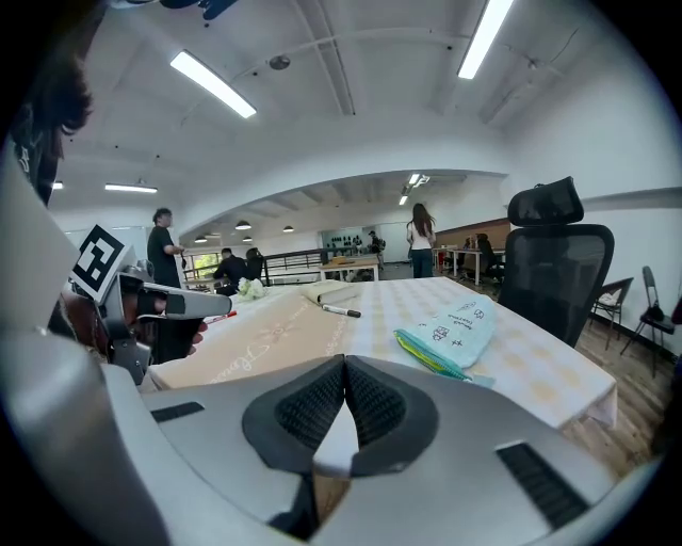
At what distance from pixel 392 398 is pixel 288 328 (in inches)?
15.66

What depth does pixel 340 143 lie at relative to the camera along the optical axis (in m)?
2.615

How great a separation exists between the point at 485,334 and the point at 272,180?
3.861 metres

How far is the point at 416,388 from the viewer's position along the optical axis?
0.199 feet

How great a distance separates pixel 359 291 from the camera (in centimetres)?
68.4

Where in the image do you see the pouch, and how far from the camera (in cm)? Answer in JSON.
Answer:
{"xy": [448, 336], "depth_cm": 23.7}

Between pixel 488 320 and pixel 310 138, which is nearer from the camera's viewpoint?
pixel 488 320

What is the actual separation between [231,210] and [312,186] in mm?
2102

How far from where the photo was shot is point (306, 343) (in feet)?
1.085

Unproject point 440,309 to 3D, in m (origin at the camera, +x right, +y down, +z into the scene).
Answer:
(0.262, 0.091, 0.401)

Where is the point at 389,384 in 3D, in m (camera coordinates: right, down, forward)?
(0.021, 0.052, 0.067)

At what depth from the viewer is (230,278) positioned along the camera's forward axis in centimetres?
234.5

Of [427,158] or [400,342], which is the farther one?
[427,158]

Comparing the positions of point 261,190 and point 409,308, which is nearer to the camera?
point 409,308

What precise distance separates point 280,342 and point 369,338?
0.201 metres

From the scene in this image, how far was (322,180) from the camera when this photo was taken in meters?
2.811

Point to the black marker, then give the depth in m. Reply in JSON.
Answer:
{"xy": [341, 311], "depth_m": 0.474}

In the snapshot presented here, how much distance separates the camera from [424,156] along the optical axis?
2.423 m

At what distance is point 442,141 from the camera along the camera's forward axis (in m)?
2.288
